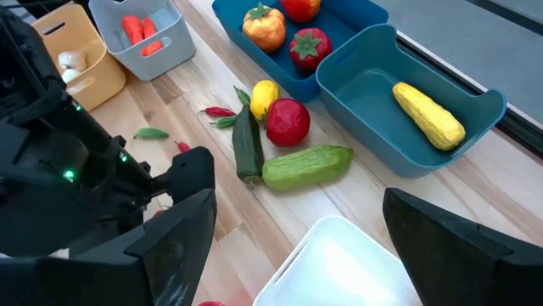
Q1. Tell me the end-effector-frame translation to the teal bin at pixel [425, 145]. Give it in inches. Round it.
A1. The fingertips will meet the teal bin at pixel [425, 145] after a gripper-frame move of 8 in to the right, 3 in down and 11 in forward.

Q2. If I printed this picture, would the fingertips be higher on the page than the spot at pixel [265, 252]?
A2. Yes.

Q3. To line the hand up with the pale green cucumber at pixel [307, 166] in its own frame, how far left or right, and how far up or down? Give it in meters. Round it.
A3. The gripper should go 0.03 m to the right and 0.08 m down.

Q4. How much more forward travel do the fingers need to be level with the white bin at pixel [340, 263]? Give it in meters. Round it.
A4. 0.18 m.

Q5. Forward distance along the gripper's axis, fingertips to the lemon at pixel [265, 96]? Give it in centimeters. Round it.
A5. Something like 32 cm.

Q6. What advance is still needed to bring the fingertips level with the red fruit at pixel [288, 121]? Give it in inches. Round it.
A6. Close to 11 in.

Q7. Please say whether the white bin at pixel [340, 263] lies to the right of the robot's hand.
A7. yes

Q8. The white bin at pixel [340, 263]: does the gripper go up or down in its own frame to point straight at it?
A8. For pointing at the white bin at pixel [340, 263], the required vertical shift in the end effector's frame is down.

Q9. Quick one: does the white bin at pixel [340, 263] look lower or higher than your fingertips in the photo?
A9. In the photo, the white bin at pixel [340, 263] appears lower than the fingertips.

